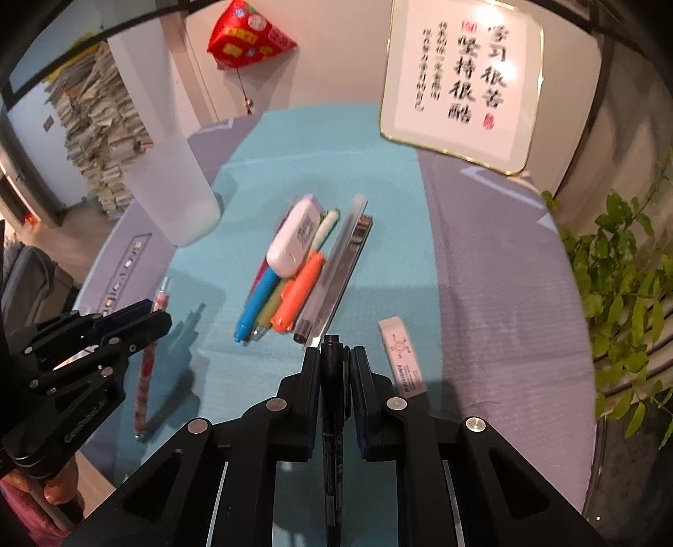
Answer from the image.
How broad is the small eraser at [398, 346] in meters? 0.016
ok so the black pen and the small eraser at [398, 346], which one is further away from the camera in this shot small eraser
